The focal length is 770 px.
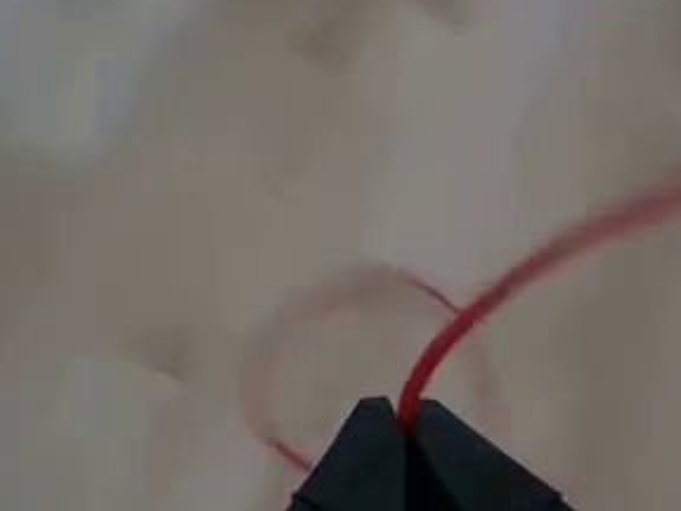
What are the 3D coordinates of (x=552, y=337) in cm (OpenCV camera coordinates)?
(7.2, 2.8, 26.4)

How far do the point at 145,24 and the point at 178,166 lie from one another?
0.300 feet

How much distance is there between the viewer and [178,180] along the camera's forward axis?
12.38 inches

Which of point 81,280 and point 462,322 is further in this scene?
point 81,280

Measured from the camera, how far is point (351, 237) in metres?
0.292

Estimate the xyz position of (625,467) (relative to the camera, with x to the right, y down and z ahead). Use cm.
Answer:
(8.9, 6.6, 23.7)

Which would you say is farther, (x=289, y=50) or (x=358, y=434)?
(x=289, y=50)

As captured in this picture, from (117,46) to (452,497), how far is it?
332 millimetres

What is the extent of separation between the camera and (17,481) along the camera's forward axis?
9.81 inches

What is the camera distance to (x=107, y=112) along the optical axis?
13.33 inches

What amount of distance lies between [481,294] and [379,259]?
3.9 cm

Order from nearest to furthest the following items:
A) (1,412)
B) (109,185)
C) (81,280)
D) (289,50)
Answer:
(1,412) < (81,280) < (109,185) < (289,50)

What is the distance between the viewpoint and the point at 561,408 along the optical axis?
0.249 meters

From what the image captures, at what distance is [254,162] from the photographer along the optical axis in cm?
31.7

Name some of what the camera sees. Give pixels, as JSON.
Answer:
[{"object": "cord", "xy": [410, 403]}]

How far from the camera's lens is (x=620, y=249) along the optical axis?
280mm

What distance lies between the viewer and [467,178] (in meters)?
0.303

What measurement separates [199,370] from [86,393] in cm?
4.1
